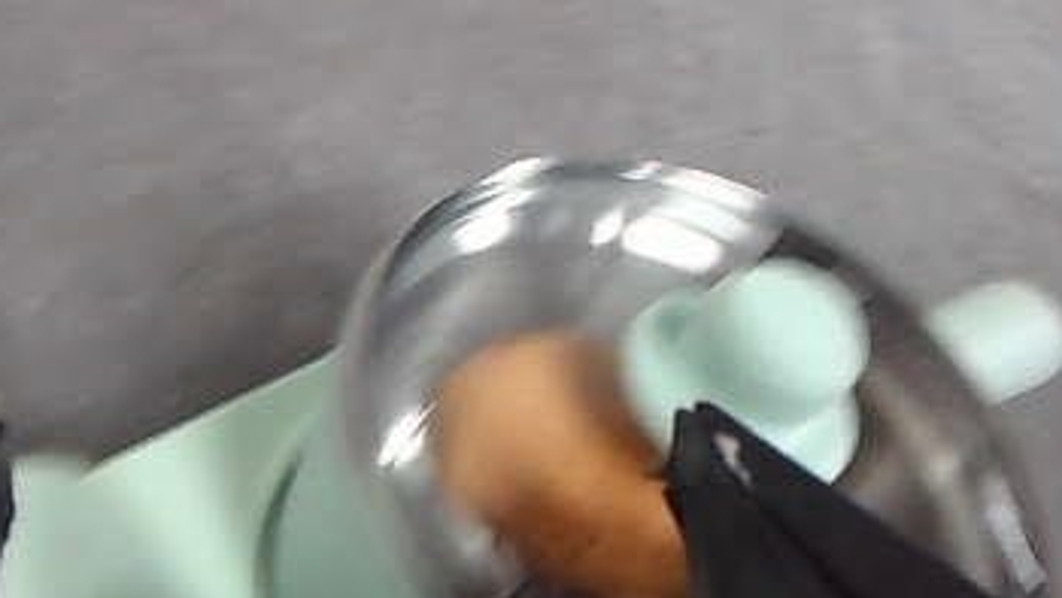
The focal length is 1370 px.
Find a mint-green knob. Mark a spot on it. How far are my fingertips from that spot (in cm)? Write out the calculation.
Where the fingertips would meet: at (355, 454), depth ~ 12.3 cm
Mint-green knob: at (769, 341), depth ~ 27.0 cm
Forward = object depth - fingertip depth = 27.0 - 12.3 = 14.7 cm
Right of the fingertips ~ 8.2 cm
Down from the fingertips ~ 1.3 cm
Straight-line distance = sqrt(forward**2 + right**2 + down**2) = sqrt(14.7**2 + 8.2**2 + 1.3**2) = 16.9 cm
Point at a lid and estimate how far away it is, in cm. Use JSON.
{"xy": [547, 244], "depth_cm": 33.7}
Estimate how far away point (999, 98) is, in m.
0.684
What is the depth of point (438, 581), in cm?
26.1
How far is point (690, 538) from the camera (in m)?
0.115
